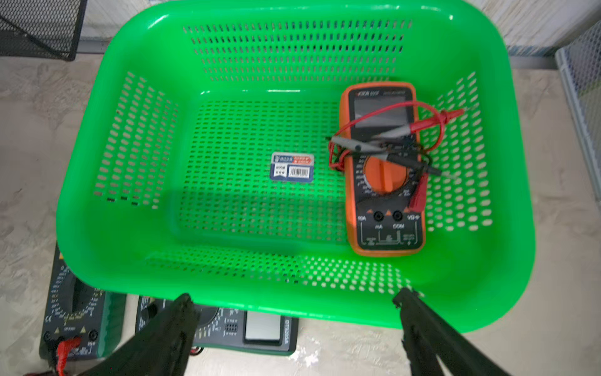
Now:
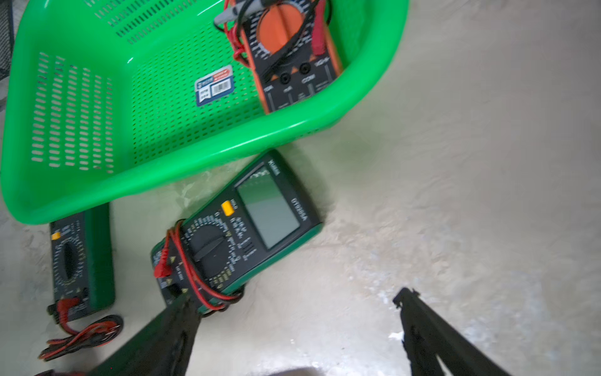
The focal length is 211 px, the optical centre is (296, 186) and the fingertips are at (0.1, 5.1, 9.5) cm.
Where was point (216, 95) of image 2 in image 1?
[292, 177]
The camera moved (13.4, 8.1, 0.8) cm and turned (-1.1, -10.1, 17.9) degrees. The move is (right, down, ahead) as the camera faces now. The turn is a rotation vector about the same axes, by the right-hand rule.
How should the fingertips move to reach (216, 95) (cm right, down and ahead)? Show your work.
Match in image 1: (292, 177)
Lens distortion: small
With the camera's turn undone = (292, 177) rotated by (1.1, 10.1, -17.9) degrees = (326, 169)
Disparity in x = 326 − 216 = 110 px
Pixels from centre = 326 − 296 = 30 px
Depth = (focal length × move right − pixels from centre × move ahead) / disparity = (211 × 13.4 − 30 × 0.8) / 110 = (2827.4 − 24) / 110 = 2803.4 / 110 = 25.5 cm
Right of the camera ≈ -9.7 cm
Down from the camera ≈ -10.3 cm
From the fingertips = (right, down, depth) − fingertips = (-9.7, -10.3, 25.5) − (0.1, 5.1, 9.5) = (-9.8, -15.4, 16.0) cm
Between the fingers? no
